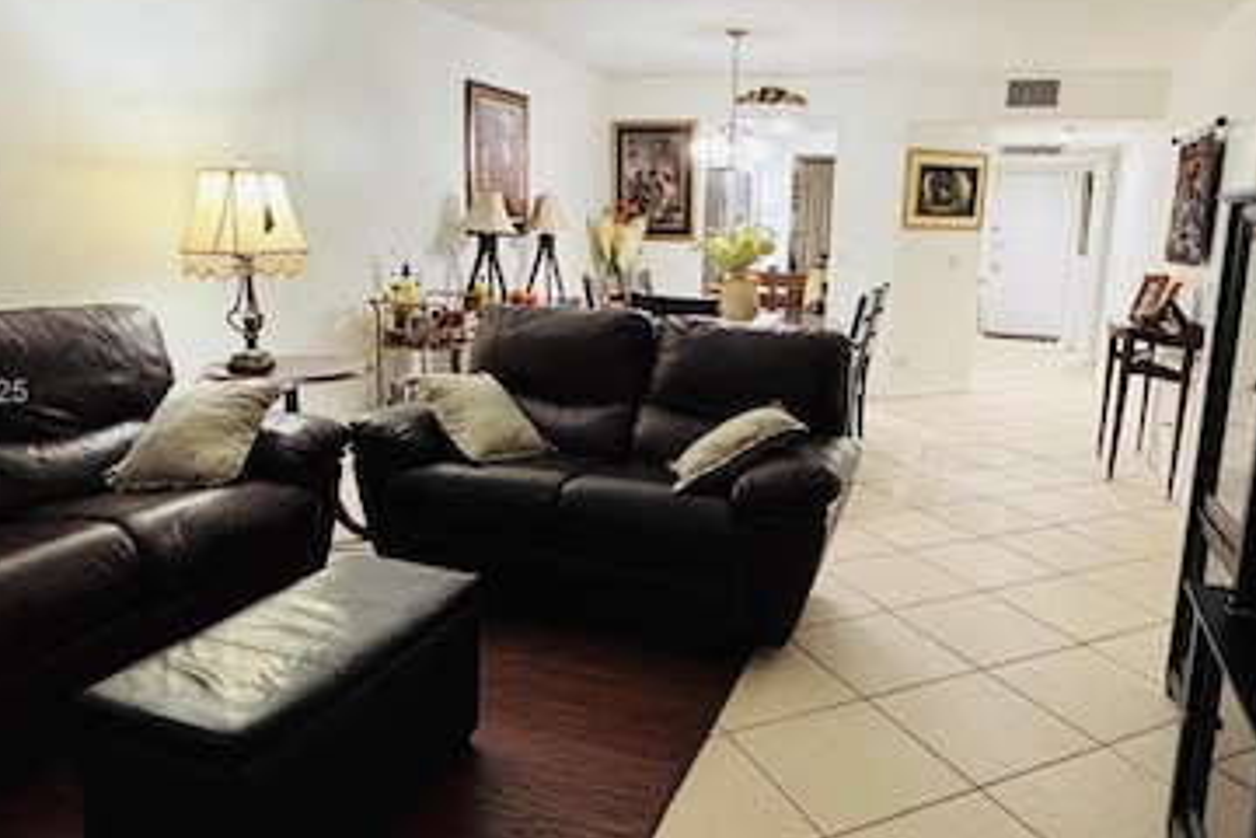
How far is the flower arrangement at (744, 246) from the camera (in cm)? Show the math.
Endpoints: (706, 263), (775, 236)
Actual size ≈ 38.6 cm
Size in pixels = √((775 − 706)² + (263 − 236)²) = 74 px
Focal length ≈ 890 px
Depth = focal length × actual size ÷ size in pixels = 890 × 38.6 ÷ 74 = 464.2 cm
